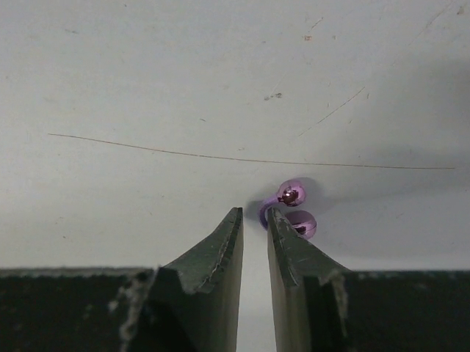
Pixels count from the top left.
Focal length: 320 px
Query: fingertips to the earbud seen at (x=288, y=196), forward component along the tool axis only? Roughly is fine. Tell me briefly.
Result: 8 mm ahead.
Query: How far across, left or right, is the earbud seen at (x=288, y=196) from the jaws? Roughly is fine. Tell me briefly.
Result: It's 16 mm to the right.
